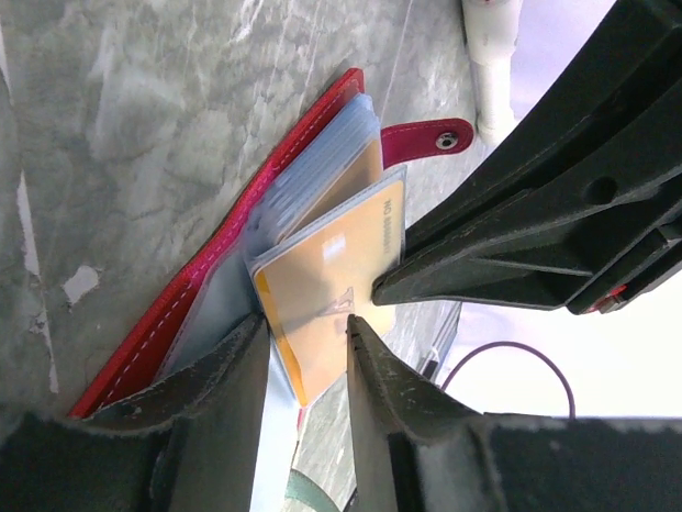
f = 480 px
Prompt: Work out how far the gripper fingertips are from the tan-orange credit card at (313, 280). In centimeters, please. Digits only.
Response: 1.4

